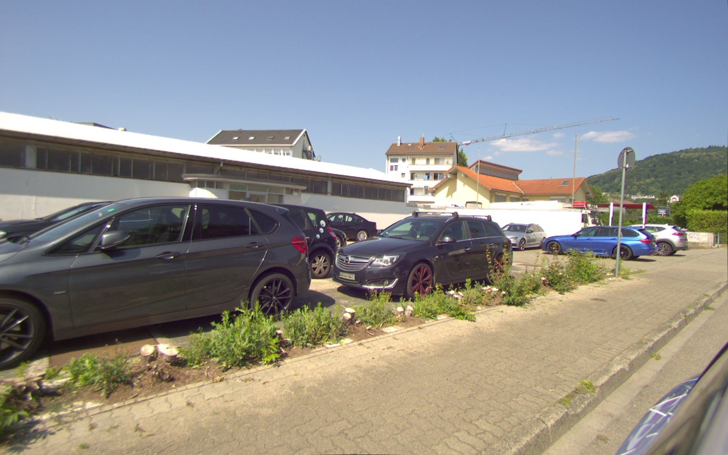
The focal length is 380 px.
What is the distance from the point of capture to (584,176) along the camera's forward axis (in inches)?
1915

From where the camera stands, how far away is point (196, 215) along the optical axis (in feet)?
14.5

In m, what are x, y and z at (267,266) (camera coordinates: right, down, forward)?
(-1.19, 0.54, 4.89)

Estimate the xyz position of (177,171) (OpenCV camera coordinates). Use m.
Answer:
(-8.00, -2.18, 16.54)

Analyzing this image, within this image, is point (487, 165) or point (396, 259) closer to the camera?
point (396, 259)

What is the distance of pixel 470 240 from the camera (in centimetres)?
751

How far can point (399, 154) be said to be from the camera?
7210 centimetres

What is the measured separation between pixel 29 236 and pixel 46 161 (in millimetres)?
12786

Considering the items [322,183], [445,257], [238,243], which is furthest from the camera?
[322,183]

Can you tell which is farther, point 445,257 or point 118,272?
point 445,257

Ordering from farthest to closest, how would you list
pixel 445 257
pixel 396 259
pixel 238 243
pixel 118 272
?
pixel 445 257 > pixel 396 259 > pixel 238 243 > pixel 118 272

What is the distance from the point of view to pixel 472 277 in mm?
7594

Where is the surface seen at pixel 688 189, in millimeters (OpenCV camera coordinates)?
(31727, -3089, 36230)

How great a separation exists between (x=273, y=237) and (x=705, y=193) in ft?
141

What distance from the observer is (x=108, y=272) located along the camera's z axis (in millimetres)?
3758

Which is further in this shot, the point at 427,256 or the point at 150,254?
the point at 427,256

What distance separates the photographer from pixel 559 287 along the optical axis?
24.2ft

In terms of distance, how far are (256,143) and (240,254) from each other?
3035 inches

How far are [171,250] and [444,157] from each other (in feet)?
226

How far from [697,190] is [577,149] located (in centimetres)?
2192

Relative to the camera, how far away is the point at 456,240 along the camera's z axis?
6.94m

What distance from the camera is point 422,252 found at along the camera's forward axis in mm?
6604

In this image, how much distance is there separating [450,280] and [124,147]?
13.9m
